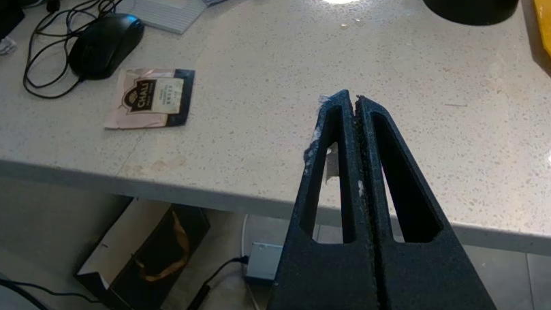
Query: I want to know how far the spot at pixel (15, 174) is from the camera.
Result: About 50.9 centimeters.
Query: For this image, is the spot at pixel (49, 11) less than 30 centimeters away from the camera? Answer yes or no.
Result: No.
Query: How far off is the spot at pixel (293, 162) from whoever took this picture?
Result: About 46.1 centimeters.
